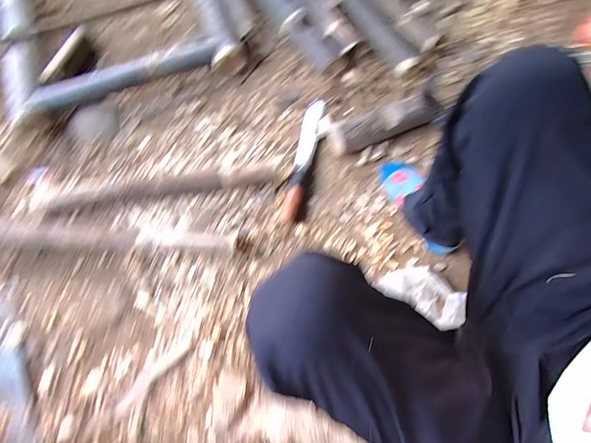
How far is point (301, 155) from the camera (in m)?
0.760
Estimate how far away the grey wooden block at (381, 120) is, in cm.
78.3
